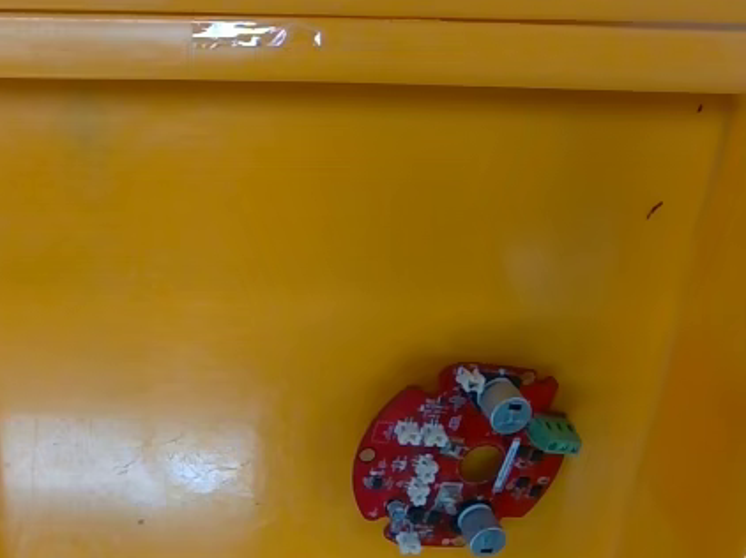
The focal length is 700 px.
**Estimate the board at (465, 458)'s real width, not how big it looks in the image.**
It's about 9.1 cm across.

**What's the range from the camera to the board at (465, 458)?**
About 27.9 cm.

